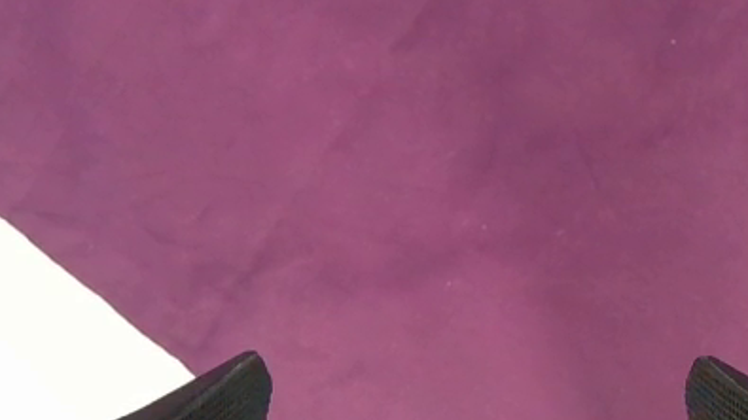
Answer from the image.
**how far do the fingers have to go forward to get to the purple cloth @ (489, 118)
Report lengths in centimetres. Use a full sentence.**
The axial distance from the jaws to the purple cloth is 19.1 cm.

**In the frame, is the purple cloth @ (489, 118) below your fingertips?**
No.

